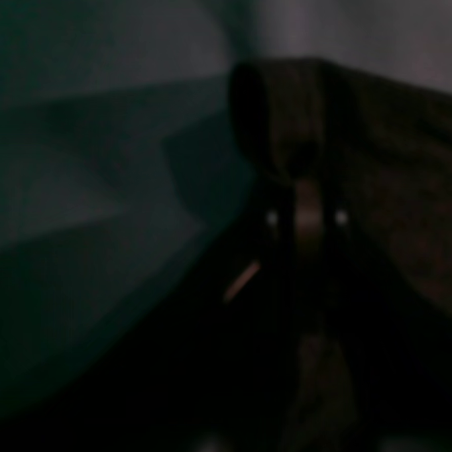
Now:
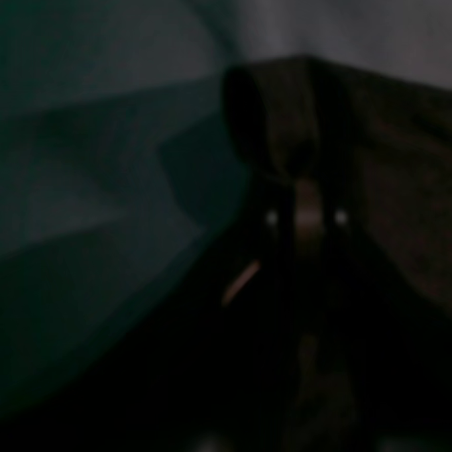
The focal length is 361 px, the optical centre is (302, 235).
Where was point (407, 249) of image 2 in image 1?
[409, 253]
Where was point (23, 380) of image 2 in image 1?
[22, 373]
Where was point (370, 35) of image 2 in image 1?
[379, 38]
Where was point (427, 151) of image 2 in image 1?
[431, 156]
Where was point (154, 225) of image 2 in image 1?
[158, 221]
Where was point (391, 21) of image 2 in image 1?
[400, 25]
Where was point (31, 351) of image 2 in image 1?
[31, 344]
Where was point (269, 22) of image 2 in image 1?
[280, 21]
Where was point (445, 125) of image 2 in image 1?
[450, 131]
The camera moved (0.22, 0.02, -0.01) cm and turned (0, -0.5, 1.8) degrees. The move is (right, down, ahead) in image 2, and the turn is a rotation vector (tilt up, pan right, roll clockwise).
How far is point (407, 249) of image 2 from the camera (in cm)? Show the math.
Same point in image 1: (409, 253)
Lens distortion: small
With the camera's turn undone = (409, 253) rotated by (0, 0.5, -1.8) degrees = (413, 250)
Shift in x = 413 - 407 = 6 px, too small to triangulate
Estimated depth ≈ 14.7 cm
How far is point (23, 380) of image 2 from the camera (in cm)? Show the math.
Same point in image 1: (22, 373)
Lens distortion: small
With the camera's turn undone = (22, 373) rotated by (0, 0.5, -1.8) degrees = (31, 381)
Shift in x = 31 - 23 = 8 px, too small to triangulate
Estimated depth ≈ 10.0 cm
